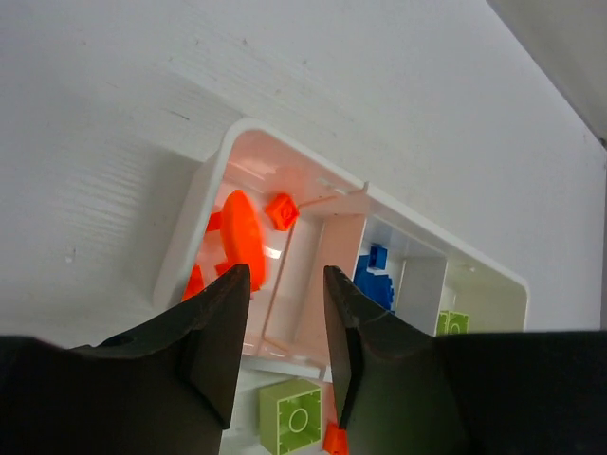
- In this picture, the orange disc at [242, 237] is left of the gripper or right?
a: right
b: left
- b: left
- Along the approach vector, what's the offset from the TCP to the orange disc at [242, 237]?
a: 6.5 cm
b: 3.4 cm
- b: 3.4 cm
